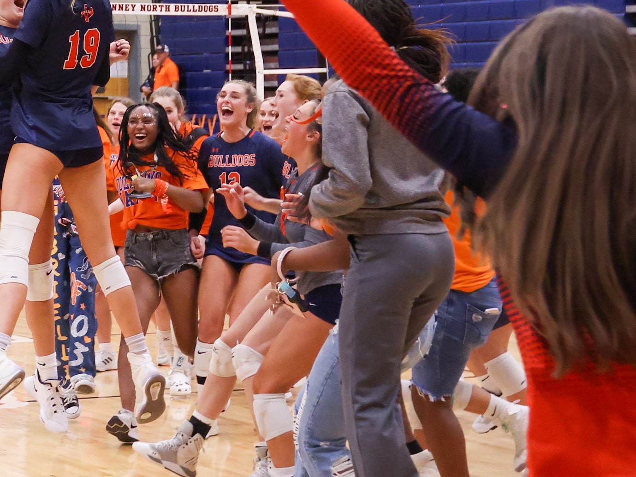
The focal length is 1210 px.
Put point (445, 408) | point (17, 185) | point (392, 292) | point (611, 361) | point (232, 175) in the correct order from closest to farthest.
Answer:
point (611, 361), point (392, 292), point (445, 408), point (17, 185), point (232, 175)

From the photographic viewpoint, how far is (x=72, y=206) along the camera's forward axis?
5356 mm

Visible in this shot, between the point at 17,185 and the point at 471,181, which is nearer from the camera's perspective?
the point at 471,181

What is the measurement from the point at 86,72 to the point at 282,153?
4.58 ft

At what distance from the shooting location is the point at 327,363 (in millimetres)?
3833

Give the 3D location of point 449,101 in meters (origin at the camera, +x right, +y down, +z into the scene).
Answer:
(0.22, -0.23, 2.00)

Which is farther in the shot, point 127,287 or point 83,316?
point 83,316

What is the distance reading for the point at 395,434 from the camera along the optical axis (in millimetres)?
3422

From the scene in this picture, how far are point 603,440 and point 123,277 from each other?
3.94 meters

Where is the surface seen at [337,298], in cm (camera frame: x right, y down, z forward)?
(7, 21, 419)

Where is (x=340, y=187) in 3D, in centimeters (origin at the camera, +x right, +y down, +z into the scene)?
(6, -14, 340)

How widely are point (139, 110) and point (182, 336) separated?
1.31m

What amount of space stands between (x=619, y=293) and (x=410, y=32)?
1.91 meters

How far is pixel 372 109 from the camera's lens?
3426 mm

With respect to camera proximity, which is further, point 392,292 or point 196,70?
point 196,70

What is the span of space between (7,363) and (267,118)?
7.01ft

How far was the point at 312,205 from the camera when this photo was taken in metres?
3.47

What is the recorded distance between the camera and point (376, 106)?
2058mm

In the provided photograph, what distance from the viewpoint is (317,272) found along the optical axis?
4117mm

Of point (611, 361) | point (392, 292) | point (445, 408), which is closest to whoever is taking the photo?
point (611, 361)

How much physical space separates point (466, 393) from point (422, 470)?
508 millimetres

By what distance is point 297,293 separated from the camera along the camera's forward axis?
4159 millimetres

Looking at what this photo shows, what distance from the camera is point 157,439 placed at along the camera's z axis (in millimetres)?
6284
